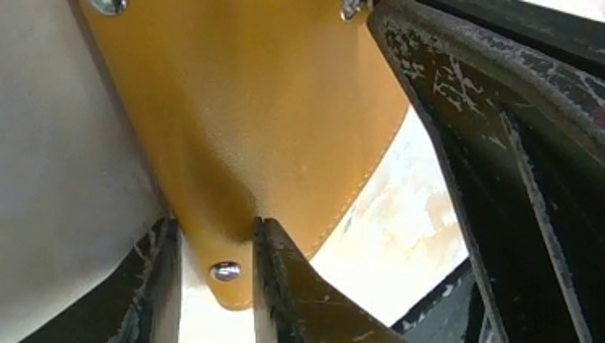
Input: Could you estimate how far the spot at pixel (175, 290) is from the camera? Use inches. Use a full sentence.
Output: The distance from the camera to the spot at pixel (175, 290) is 5.6 inches.
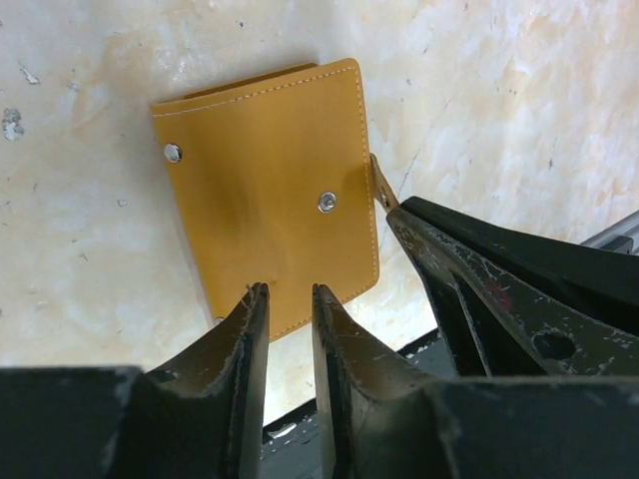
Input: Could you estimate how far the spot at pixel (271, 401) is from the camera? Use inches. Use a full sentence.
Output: The distance from the camera to the spot at pixel (271, 401) is 8.6 inches.
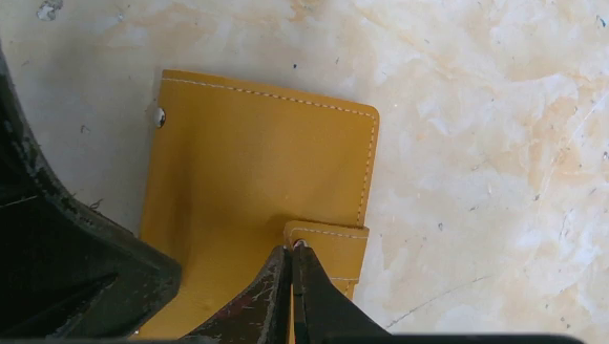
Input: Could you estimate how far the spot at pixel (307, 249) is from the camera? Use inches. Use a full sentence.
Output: The distance from the camera to the spot at pixel (307, 249) is 5.4 inches.
